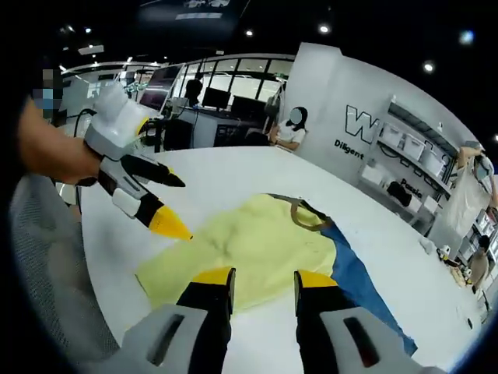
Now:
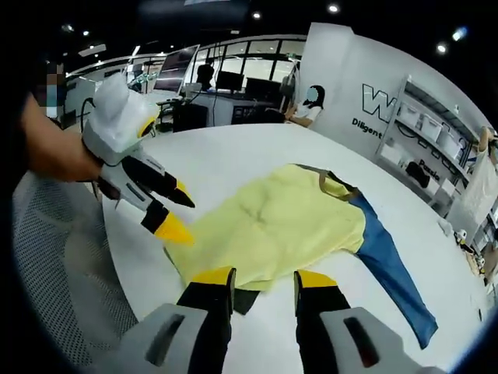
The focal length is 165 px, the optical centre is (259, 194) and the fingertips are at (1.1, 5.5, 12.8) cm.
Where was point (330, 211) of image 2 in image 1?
[299, 243]
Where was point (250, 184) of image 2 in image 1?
[220, 214]
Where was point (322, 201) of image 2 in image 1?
[292, 232]
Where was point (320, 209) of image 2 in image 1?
[289, 241]
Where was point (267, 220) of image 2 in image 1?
[233, 253]
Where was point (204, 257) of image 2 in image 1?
[170, 288]
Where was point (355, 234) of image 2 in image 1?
[324, 266]
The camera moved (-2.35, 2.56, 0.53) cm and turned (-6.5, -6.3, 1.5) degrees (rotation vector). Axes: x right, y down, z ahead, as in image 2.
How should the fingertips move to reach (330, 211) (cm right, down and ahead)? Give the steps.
In image 1: (299, 243)
Lens distortion: too large to triangulate
Depth by eye ≈ 30.3 cm
Right of the camera ≈ 14.0 cm
Down from the camera ≈ 3.3 cm
Offset = (right, down, depth) - fingertips = (14.0, 3.3, 30.3) - (1.1, 5.5, 12.8) = (12.9, -2.2, 17.5) cm
Between the fingers? no
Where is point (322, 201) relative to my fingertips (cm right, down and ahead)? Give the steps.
In image 1: (292, 232)
Lens distortion: too large to triangulate
Depth by eye ≈ 33.2 cm
Right of the camera ≈ 13.5 cm
Down from the camera ≈ 1.4 cm
Offset = (right, down, depth) - fingertips = (13.5, 1.4, 33.2) - (1.1, 5.5, 12.8) = (12.4, -4.1, 20.4) cm
Between the fingers? no
